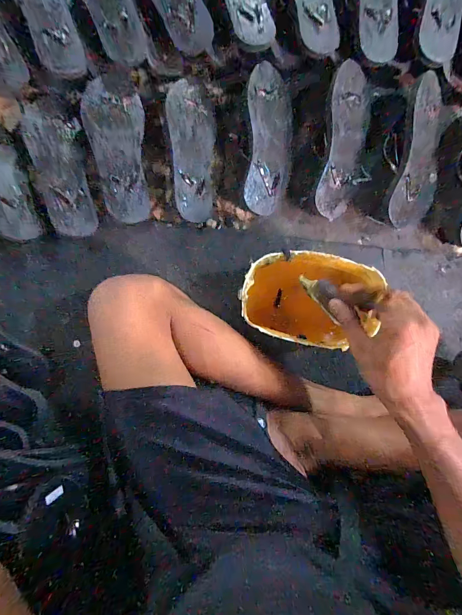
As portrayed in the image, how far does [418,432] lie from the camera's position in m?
0.312

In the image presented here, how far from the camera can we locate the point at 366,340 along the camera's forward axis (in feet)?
1.120

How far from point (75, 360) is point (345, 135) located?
584mm

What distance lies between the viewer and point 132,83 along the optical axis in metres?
0.507

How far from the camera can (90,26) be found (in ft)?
1.595

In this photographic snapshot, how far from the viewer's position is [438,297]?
499 millimetres

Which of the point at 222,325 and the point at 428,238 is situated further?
the point at 428,238

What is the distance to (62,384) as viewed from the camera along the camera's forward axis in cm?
50.1

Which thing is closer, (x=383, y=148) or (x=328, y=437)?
(x=328, y=437)

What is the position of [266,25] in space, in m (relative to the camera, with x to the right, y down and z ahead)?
(0.057, -0.450, 0.484)

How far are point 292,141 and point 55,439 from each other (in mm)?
614

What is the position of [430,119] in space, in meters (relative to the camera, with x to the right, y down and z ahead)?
(0.320, -0.301, 0.487)

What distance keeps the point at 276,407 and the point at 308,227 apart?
1.002 feet

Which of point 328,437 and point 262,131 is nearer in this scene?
point 328,437

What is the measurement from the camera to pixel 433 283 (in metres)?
0.499

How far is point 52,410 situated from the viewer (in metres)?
0.478

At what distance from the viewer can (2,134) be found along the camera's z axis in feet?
1.691

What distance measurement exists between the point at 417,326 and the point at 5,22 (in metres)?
0.736

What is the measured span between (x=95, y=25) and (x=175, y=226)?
33.3 centimetres

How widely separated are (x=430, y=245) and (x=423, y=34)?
1.113ft

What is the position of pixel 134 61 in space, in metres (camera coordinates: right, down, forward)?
(-0.159, -0.406, 0.501)
